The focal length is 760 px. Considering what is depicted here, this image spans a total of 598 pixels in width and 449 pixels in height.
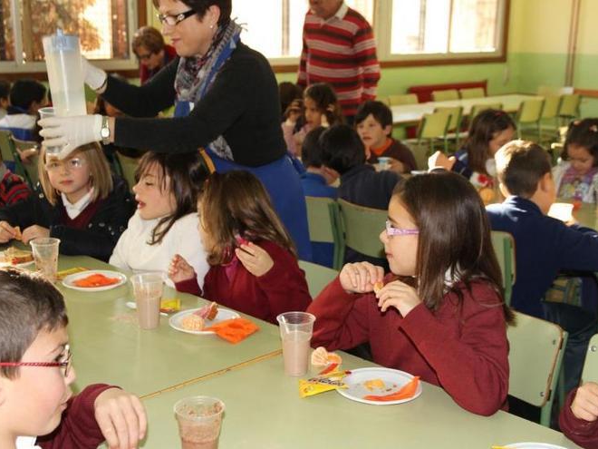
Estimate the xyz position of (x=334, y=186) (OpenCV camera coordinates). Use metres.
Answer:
(0.22, -0.23, 4.71)

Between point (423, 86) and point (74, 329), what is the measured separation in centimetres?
979

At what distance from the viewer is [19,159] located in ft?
20.3

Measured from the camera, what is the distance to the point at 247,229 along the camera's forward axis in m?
2.75

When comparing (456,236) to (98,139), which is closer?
(456,236)

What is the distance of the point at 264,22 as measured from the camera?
979cm

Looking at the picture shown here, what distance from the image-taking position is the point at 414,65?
11408mm

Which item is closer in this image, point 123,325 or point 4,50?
point 123,325

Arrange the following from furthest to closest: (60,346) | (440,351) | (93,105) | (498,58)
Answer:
(498,58) > (93,105) > (440,351) > (60,346)

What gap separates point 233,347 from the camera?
86.1 inches

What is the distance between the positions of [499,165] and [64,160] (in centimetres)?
204

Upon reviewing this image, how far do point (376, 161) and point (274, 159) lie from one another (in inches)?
90.6

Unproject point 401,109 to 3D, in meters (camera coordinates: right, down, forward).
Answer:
(1.29, -1.44, 9.54)

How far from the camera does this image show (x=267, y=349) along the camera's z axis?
2.18m

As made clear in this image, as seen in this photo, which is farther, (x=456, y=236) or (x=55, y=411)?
(x=456, y=236)

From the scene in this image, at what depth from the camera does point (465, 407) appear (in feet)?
5.91

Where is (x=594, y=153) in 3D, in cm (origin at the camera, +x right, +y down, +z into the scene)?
(183, -44, 473)

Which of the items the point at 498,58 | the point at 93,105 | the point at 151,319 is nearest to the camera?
the point at 151,319

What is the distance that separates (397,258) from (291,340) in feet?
1.38

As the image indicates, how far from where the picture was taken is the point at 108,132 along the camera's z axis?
8.60 ft

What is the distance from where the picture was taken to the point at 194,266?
3.01 m

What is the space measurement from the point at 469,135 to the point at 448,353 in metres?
3.35

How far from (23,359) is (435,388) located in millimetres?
1020
